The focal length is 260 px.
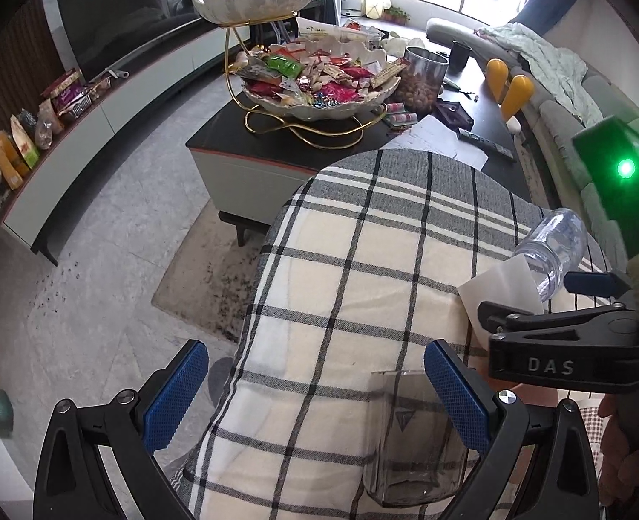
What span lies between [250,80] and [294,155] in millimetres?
161

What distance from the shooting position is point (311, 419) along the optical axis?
0.166 meters

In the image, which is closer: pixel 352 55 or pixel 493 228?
pixel 493 228

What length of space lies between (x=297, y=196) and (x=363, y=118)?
0.255 m

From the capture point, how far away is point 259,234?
798 millimetres

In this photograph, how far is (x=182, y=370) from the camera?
0.260 feet

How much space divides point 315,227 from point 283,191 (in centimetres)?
25.1

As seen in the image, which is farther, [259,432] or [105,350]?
[105,350]

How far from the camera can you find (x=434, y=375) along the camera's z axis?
3.75 inches

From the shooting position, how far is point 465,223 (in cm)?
24.8

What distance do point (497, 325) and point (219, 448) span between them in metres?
0.209

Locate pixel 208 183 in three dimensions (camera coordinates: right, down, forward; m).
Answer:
(-0.242, -0.169, 0.521)

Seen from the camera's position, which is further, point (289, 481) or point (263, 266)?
point (263, 266)

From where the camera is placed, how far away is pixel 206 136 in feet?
1.429

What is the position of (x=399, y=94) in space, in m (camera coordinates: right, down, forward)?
(0.181, -0.373, 0.485)

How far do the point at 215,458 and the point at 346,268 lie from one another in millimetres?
191

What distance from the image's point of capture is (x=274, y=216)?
1.798 feet

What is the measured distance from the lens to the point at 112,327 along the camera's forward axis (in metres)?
0.643

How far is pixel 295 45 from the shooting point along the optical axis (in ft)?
1.359

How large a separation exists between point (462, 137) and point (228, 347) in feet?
2.495

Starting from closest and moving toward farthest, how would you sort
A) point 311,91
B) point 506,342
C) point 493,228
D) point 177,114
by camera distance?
1. point 506,342
2. point 493,228
3. point 311,91
4. point 177,114

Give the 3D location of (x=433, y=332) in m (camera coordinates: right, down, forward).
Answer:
(0.094, 0.060, 0.197)

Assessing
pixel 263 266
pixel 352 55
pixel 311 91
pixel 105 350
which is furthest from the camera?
pixel 105 350
